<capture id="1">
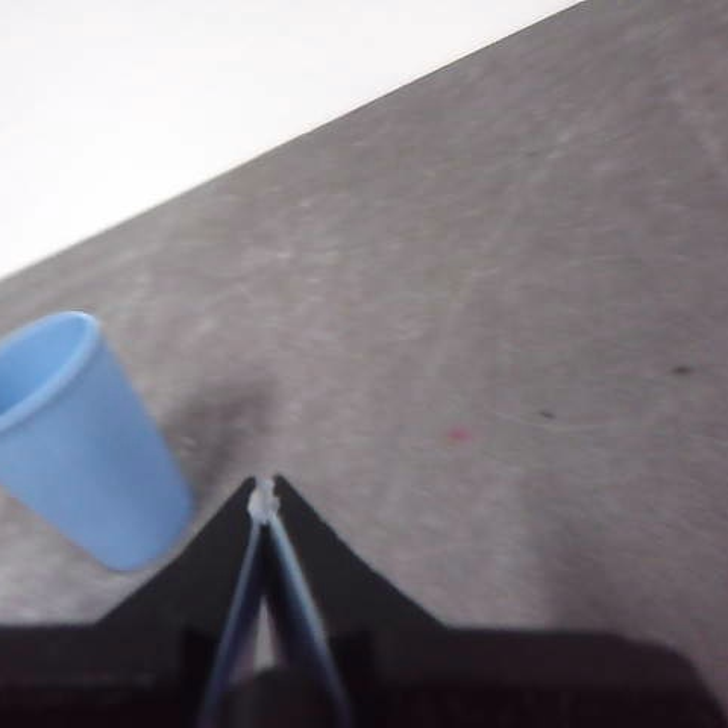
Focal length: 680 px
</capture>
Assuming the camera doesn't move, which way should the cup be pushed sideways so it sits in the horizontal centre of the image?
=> right
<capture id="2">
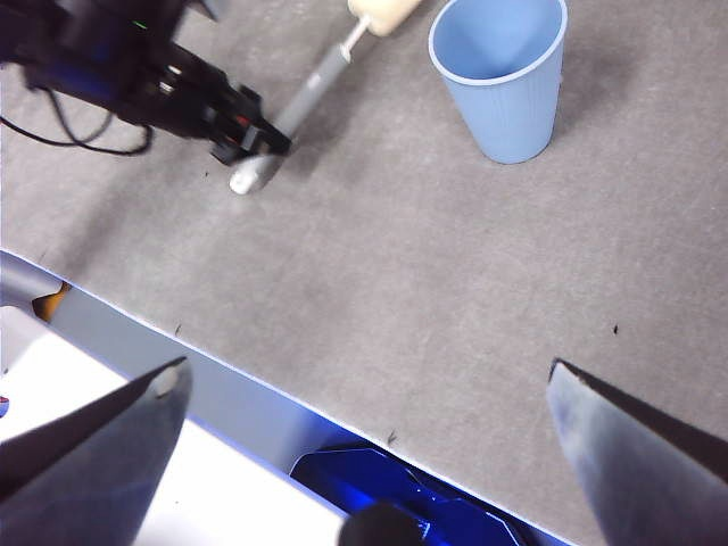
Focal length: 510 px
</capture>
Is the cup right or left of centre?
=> right
